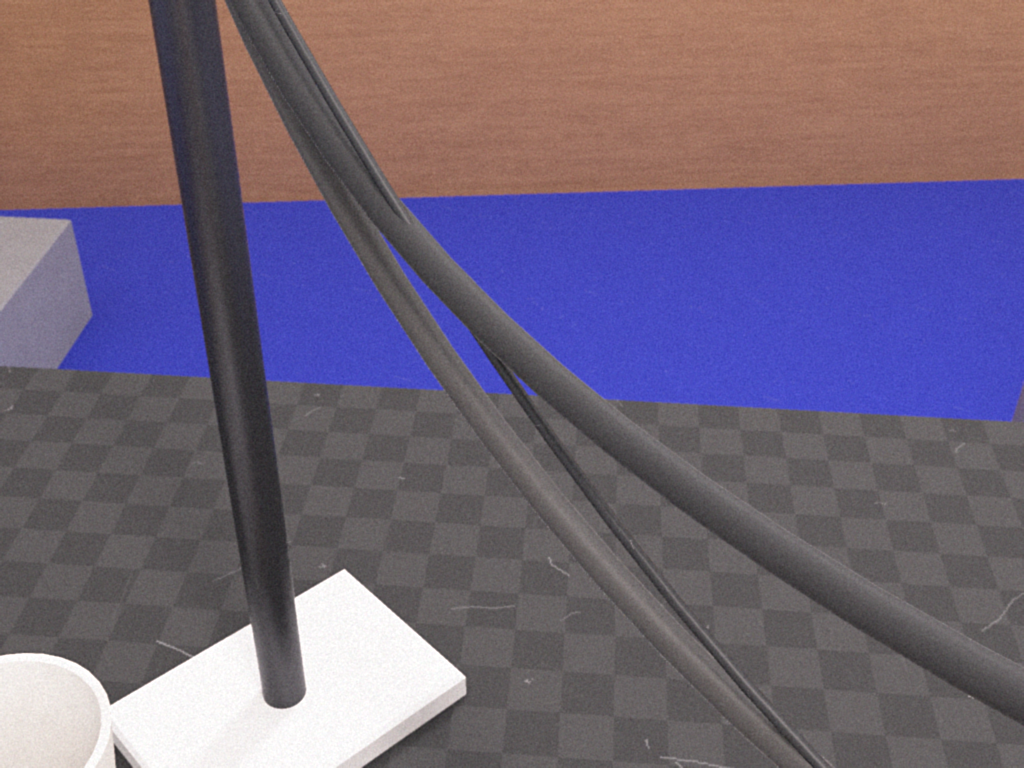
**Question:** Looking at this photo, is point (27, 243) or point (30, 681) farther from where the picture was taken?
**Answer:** point (27, 243)

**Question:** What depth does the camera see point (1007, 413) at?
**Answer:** roughly 2.26 meters

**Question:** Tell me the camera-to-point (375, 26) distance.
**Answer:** roughly 2.69 meters

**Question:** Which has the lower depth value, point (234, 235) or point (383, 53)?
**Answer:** point (234, 235)

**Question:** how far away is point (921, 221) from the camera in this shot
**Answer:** roughly 2.87 meters

